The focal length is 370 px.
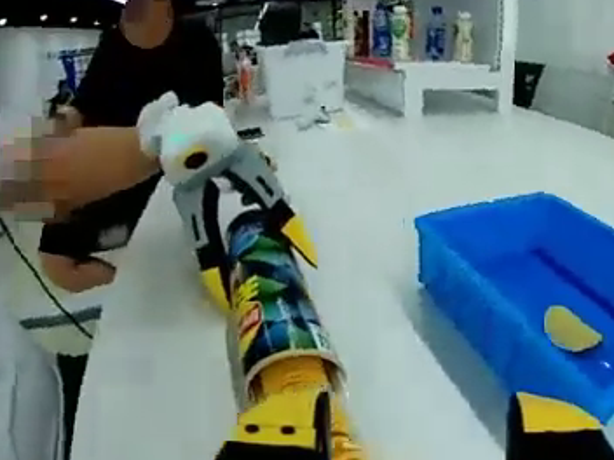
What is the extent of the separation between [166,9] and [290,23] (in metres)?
4.982

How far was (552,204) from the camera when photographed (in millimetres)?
320

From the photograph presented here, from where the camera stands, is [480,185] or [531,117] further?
[531,117]

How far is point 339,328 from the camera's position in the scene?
1.033ft

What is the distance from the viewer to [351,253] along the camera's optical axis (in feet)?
1.376

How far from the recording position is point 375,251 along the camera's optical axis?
1.362ft

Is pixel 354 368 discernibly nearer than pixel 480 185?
Yes

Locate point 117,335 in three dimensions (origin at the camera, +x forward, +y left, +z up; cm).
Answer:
(33.6, 20.5, -10.5)

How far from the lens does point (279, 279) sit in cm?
27.9

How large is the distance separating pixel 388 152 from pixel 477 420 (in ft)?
1.982

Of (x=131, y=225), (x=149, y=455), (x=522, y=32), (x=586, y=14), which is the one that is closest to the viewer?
(x=149, y=455)

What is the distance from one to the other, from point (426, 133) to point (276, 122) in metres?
0.469

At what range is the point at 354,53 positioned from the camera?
4.634 feet

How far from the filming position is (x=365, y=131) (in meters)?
0.909

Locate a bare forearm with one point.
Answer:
[82,166]

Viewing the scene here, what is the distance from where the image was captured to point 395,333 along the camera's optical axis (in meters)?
0.299

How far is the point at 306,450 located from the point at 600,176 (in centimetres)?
73.1

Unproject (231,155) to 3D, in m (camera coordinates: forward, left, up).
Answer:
(0.338, 0.074, 0.067)
